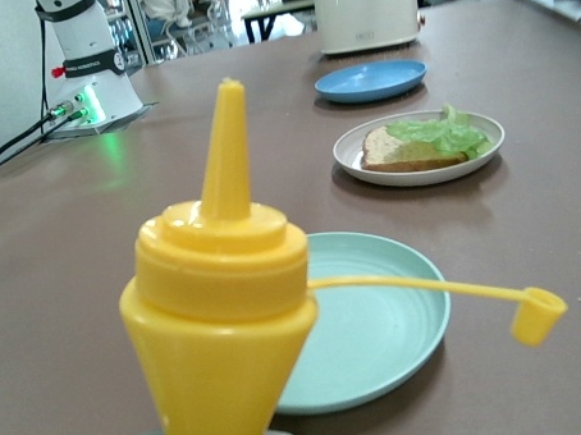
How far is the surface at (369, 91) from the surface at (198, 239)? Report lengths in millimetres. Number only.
769

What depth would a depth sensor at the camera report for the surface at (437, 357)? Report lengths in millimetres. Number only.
343

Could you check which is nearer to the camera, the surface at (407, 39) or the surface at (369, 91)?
surface at (369, 91)

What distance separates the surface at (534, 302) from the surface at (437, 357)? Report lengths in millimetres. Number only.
161

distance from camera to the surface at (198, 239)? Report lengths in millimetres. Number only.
113

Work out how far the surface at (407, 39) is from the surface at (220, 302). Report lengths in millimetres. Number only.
1196

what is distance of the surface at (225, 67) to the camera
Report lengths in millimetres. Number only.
1390

